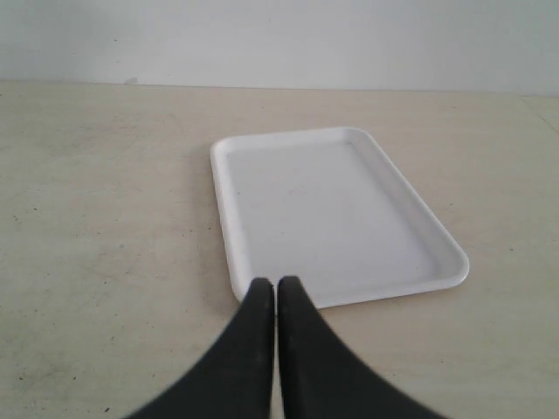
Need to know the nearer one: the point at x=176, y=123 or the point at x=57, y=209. the point at x=57, y=209
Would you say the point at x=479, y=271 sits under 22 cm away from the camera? no
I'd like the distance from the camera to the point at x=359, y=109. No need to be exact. 63 cm
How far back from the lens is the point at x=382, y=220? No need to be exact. 42 cm
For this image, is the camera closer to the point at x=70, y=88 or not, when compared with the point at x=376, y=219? no
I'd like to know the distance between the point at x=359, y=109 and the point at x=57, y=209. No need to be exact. 41 cm
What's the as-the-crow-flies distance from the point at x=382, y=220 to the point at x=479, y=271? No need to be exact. 10 cm
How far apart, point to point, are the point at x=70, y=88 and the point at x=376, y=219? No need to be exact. 51 cm
